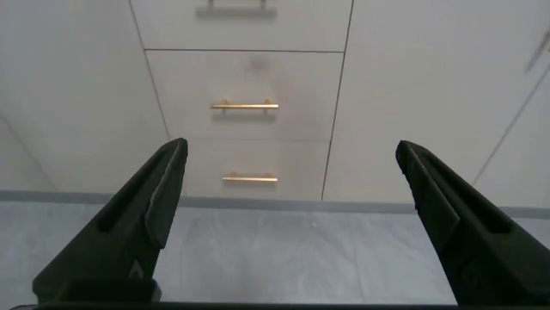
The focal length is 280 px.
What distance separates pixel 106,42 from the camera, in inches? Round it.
22
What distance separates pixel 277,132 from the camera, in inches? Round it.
28
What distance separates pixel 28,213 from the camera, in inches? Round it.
37
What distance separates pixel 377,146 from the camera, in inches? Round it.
30
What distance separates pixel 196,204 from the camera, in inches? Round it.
37
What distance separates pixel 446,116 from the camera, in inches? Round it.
27
